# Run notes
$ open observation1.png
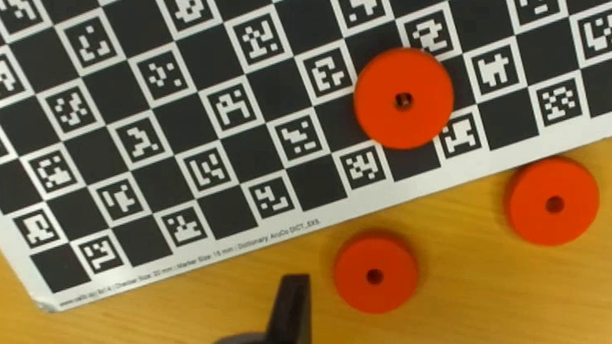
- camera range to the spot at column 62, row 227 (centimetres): 27
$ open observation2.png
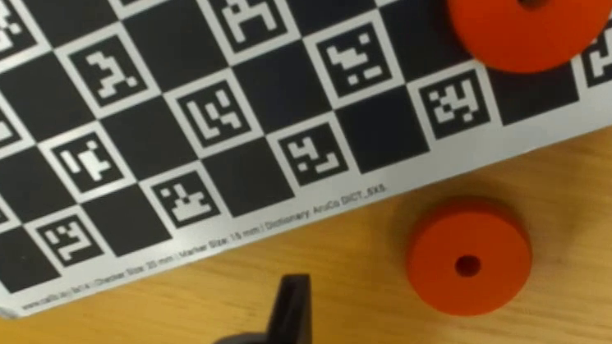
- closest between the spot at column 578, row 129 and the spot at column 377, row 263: spot at column 578, row 129
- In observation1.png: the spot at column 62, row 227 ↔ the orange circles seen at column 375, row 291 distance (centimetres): 14
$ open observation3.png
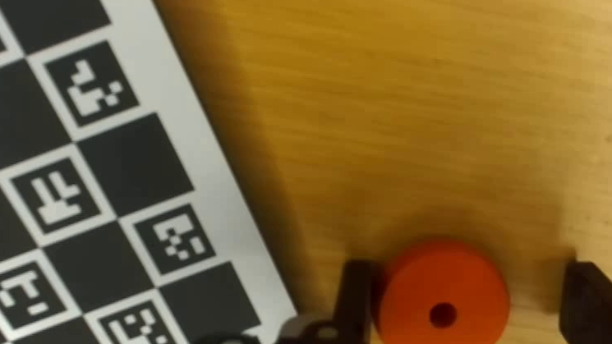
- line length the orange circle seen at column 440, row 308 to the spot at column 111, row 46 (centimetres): 10
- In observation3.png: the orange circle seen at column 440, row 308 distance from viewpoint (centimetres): 16
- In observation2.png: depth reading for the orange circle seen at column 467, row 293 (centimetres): 17
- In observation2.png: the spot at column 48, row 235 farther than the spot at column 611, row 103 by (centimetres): 4
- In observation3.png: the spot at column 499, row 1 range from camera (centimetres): 15
